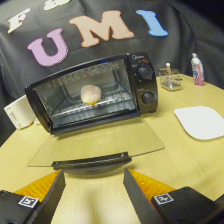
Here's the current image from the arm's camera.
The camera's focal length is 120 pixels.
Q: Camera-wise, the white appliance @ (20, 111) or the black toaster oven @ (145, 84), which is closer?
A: the black toaster oven
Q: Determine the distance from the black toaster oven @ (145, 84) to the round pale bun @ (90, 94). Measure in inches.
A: about 5.9 inches
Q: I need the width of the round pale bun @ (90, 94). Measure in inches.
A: about 2.3 inches
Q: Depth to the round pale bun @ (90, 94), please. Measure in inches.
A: about 12.3 inches
